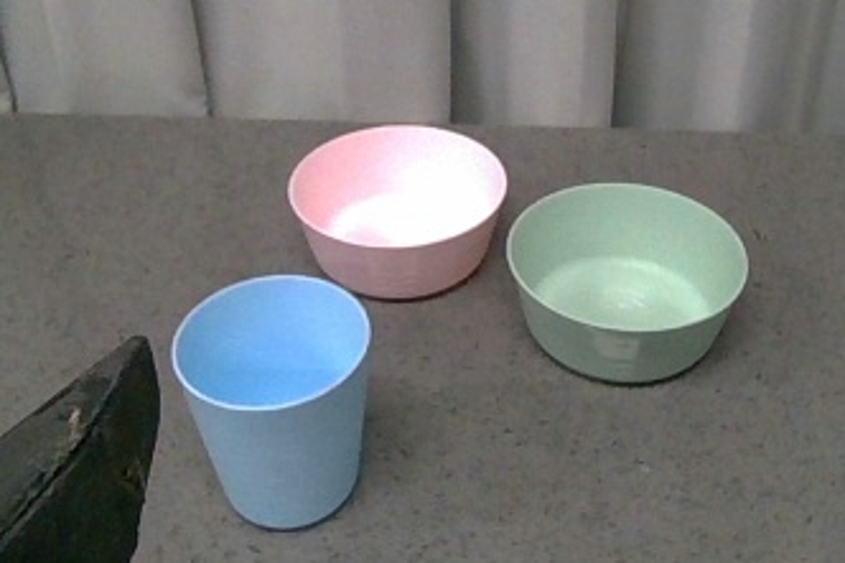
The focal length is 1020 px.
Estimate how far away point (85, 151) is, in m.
0.683
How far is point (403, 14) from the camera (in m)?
0.669
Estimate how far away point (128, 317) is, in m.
0.535
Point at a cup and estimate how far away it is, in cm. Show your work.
Location: (273, 347)
Edges: (272, 276), (272, 528)
Span in the image = 528 - 276 = 252 px
Actual span ≈ 10.2 cm
Distance = focal length * actual span / span in the image = 1020 * 10.2 / 252 = 41.3 cm
